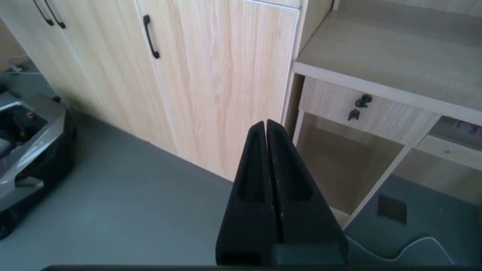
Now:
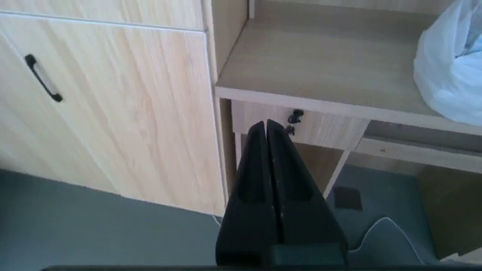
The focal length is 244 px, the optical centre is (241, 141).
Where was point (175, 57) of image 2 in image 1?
[266, 29]
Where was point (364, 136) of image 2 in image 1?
[429, 133]
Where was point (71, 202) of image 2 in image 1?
[136, 154]
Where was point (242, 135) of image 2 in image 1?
[306, 113]
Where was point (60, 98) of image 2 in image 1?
[158, 56]
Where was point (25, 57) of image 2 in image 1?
[143, 17]
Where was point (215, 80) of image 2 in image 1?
[295, 56]
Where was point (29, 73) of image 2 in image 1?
[142, 31]
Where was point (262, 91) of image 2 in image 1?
[337, 72]
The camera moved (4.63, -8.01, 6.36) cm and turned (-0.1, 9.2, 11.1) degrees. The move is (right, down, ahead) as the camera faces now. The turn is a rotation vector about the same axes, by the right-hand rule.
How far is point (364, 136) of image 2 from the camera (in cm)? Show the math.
Same point in image 1: (429, 133)
Lens distortion: small
With the camera's turn undone = (429, 133) rotated by (0.1, -9.2, -11.1) degrees = (369, 104)
Shift in y = 104 - 136 = -32 px
Pixels from centre = 104 - 141 = -37 px
Depth = (focal length * move down - pixels from centre * move ahead) / shift = (244 * (-8.01) - (-37) * 6.36) / (-32) = (-1954.44 - (-235.32)) / (-32) = -1719.12 / (-32) = 53.7 cm
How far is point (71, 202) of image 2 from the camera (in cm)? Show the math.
Same point in image 1: (136, 154)
Lens distortion: small
With the camera's turn undone = (136, 154) rotated by (0.1, -9.2, -11.1) degrees = (91, 180)
Shift in y = 180 - 202 = -22 px
Pixels from centre = 180 - 141 = 39 px
Depth = (focal length * move down - pixels from centre * move ahead) / shift = (244 * (-8.01) - 39 * 6.36) / (-22) = (-1954.44 - 248.04) / (-22) = -2202.48 / (-22) = 100.1 cm
